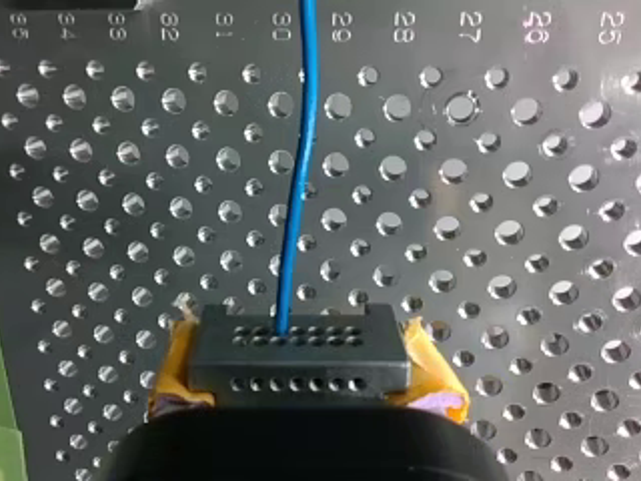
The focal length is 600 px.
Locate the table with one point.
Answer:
(509, 249)

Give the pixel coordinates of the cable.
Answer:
(297, 201)

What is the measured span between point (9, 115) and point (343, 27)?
5.33 inches

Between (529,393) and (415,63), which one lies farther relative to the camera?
(529,393)

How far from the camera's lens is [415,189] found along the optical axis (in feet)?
0.693

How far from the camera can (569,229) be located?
20.6 cm

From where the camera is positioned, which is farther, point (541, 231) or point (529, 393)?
point (529, 393)

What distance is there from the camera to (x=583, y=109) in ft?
0.634

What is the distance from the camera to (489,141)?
0.664ft

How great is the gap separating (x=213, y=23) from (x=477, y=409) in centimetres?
17.1

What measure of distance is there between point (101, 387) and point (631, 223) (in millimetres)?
223

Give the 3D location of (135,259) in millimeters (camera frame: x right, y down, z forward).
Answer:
(-76, 8, 243)

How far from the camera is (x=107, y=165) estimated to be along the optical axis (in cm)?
23.1

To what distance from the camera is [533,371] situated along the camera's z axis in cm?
22.4

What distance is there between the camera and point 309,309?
0.769ft

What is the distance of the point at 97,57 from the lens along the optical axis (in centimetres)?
21.8

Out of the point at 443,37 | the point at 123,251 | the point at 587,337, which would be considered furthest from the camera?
the point at 123,251

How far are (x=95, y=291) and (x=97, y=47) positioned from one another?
10.0cm

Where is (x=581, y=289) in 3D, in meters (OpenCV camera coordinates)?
(0.089, 0.017, 0.211)
